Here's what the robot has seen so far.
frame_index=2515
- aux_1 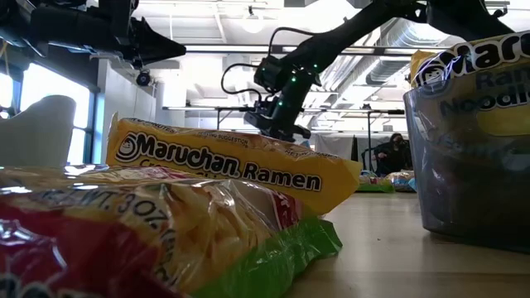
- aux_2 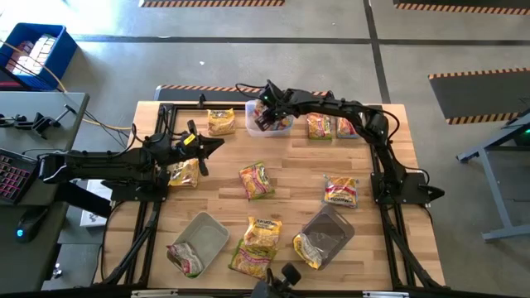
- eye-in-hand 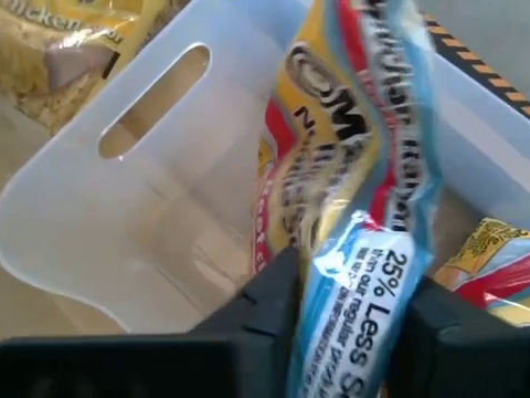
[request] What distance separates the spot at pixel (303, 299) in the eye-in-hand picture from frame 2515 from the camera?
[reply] 2.8 inches
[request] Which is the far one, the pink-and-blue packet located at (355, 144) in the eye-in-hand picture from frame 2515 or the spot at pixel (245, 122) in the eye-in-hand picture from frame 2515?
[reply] the spot at pixel (245, 122) in the eye-in-hand picture from frame 2515
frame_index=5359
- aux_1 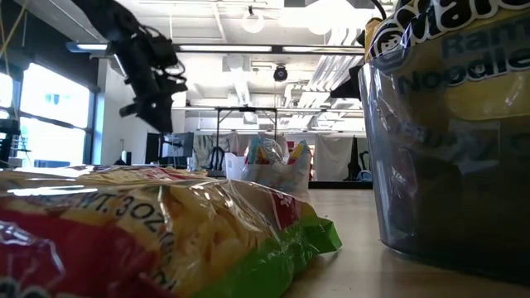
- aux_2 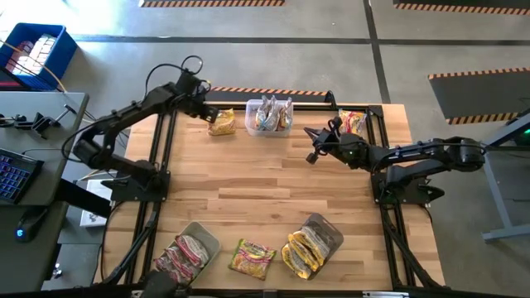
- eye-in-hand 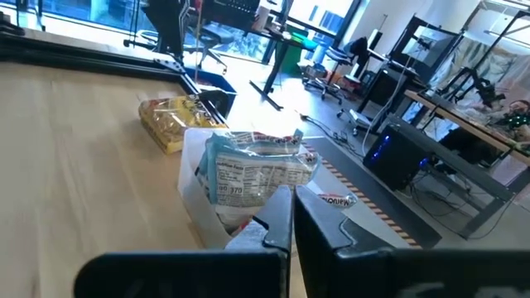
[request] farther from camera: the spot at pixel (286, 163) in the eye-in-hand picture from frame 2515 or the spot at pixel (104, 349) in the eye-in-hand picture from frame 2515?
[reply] the spot at pixel (286, 163) in the eye-in-hand picture from frame 2515
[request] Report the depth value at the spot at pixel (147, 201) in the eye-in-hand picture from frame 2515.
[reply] 7.7 inches
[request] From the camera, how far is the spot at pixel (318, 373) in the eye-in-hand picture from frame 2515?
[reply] 2.6 inches
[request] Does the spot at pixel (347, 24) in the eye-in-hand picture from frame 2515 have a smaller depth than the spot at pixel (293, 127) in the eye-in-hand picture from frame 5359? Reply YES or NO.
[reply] YES
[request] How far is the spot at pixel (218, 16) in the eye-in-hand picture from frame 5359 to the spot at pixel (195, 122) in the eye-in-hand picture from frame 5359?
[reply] 77.9 inches
